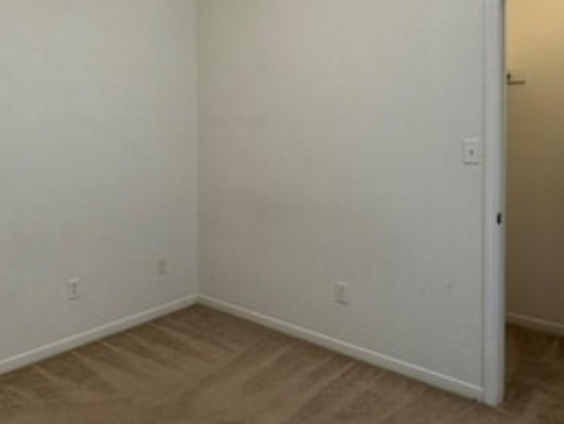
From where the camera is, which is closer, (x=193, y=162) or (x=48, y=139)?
(x=48, y=139)

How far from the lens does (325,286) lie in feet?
11.6

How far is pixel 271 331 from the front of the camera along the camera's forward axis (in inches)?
149

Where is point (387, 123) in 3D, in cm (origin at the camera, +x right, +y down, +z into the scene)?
(55, -50, 309)

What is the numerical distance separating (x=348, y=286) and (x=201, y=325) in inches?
41.6

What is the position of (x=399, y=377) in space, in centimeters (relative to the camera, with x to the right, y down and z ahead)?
(59, 85, 326)

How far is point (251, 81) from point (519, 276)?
86.5 inches

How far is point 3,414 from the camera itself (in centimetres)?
267

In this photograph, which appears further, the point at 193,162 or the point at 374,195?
the point at 193,162

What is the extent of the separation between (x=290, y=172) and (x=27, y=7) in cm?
185

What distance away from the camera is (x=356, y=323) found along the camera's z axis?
135 inches

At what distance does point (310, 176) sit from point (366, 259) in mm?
584

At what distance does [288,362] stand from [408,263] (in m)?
0.89

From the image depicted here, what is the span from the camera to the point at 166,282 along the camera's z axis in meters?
3.97

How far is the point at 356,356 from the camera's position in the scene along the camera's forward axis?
11.3ft

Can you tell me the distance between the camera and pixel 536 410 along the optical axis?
297 cm

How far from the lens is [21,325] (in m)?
3.10

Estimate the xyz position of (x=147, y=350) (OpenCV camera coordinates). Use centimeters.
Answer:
(-83, 81, 342)

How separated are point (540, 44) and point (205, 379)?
2.91 m

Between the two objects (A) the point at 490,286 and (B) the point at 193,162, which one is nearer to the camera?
(A) the point at 490,286

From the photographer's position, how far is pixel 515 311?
4.09 metres
